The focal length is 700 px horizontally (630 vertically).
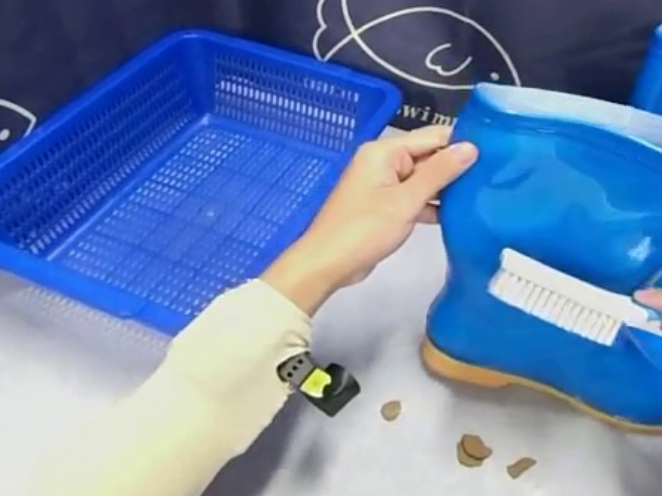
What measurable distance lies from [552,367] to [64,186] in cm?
45.9

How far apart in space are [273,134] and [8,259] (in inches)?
12.46

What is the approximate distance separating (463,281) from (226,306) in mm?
176

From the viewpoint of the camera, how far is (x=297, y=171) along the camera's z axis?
735 mm

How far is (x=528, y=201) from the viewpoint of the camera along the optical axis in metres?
0.424

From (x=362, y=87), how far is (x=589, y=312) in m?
0.376

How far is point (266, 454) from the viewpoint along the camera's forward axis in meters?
0.534

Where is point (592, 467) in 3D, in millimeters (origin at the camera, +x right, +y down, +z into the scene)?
(192, 178, 524)

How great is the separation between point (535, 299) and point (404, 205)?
100mm

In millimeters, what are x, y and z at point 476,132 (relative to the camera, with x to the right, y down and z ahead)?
(86, -76, 404)

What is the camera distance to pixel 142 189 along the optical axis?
711mm

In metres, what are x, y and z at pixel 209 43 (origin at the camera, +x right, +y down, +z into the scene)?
(-0.127, -0.239, 0.727)

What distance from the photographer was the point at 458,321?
20.46 inches

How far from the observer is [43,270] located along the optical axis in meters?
0.529

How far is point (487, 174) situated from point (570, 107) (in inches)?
2.58

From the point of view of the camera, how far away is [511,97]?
0.391m

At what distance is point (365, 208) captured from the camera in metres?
0.400

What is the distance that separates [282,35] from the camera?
752 millimetres

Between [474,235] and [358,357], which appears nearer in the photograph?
[474,235]
